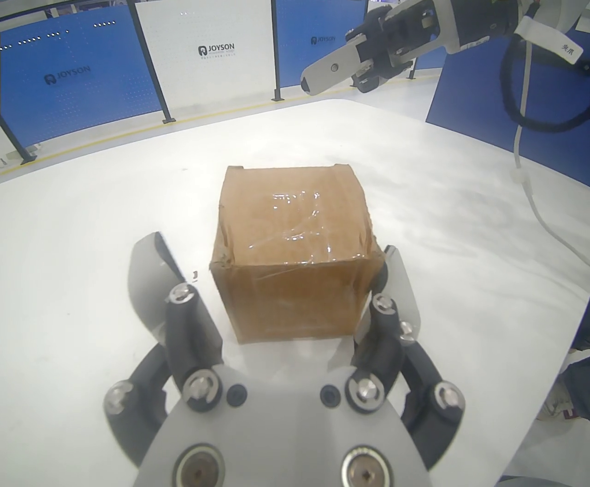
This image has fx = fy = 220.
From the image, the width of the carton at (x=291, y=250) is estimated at seven centimetres.
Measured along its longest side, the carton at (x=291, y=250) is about eleven centimetres.
